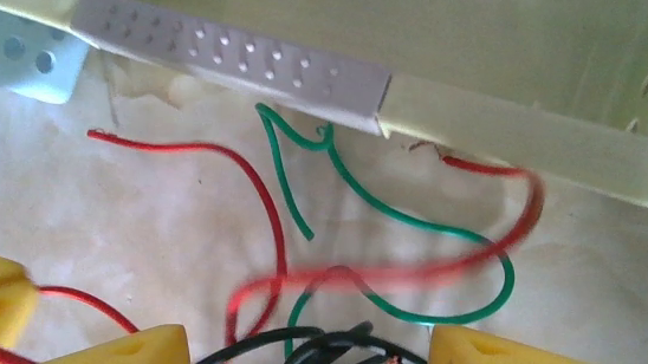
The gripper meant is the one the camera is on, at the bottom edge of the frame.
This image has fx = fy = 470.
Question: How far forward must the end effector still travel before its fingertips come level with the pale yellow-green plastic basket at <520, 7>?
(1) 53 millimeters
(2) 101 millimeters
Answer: (2) 101 millimeters

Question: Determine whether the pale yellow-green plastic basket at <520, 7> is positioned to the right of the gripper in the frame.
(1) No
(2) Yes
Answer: (2) Yes

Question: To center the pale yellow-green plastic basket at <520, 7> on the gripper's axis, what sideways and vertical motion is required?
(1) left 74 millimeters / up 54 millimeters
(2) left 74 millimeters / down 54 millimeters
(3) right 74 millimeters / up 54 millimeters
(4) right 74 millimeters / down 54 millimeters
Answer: (3) right 74 millimeters / up 54 millimeters

